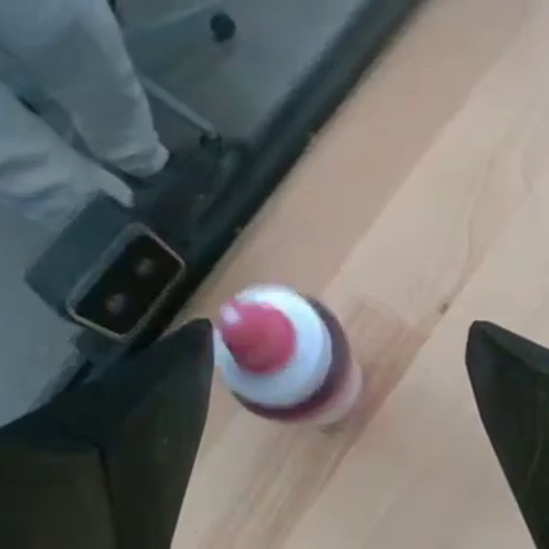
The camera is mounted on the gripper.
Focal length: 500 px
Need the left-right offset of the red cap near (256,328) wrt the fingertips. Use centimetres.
left by 1.8 cm

